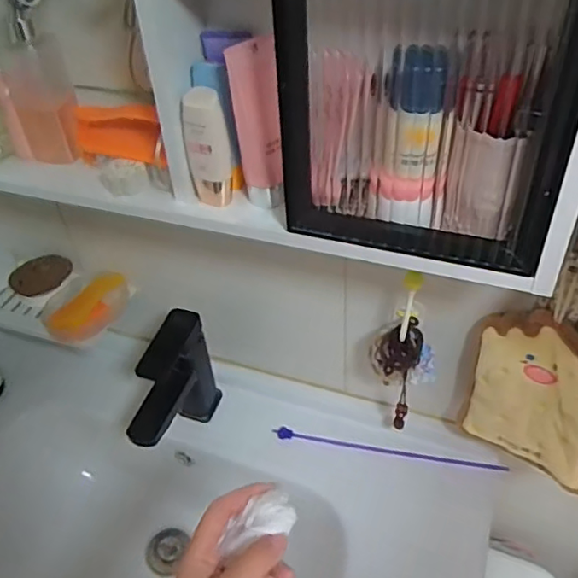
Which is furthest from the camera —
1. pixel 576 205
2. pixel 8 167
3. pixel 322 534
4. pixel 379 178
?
pixel 322 534

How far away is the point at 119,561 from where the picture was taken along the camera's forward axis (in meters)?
0.851

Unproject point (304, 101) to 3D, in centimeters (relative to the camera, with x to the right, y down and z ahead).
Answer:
(1.1, -13.9, 42.0)

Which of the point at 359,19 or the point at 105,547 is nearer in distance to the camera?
the point at 359,19

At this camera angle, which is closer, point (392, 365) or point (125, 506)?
point (392, 365)

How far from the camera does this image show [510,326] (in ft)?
1.980

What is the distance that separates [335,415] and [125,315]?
31.9 cm

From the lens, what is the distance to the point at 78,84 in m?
0.577

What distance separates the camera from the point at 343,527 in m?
0.712

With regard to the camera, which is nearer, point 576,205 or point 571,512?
point 576,205

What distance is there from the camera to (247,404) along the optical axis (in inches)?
32.46

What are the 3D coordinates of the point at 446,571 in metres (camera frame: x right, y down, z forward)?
(0.167, 0.300, 0.657)

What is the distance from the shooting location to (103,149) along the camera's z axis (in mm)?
620

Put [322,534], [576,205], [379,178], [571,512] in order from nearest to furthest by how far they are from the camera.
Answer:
[576,205]
[379,178]
[322,534]
[571,512]

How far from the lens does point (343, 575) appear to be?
0.672 m

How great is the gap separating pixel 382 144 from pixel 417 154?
0.089 feet

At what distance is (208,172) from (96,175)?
0.137m

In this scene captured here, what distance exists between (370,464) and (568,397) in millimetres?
274

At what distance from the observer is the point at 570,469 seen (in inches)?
25.30

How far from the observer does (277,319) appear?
82.1 cm

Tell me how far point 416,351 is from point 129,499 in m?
0.463

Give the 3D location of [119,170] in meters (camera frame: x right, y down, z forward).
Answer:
(-0.163, -0.115, 0.551)

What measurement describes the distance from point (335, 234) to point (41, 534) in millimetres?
588
